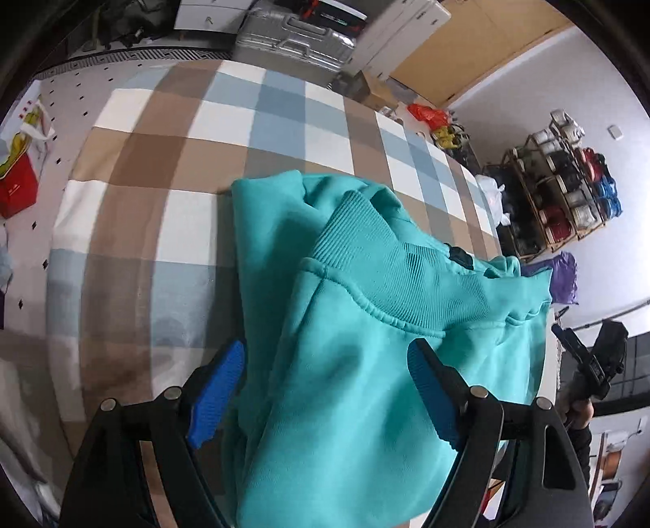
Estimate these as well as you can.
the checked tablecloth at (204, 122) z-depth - 162 millimeters
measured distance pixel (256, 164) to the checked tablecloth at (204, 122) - 64 millimeters
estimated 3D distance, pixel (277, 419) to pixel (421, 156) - 360 millimeters
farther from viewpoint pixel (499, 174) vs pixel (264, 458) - pixel (499, 174)
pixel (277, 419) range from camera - 98 millimeters
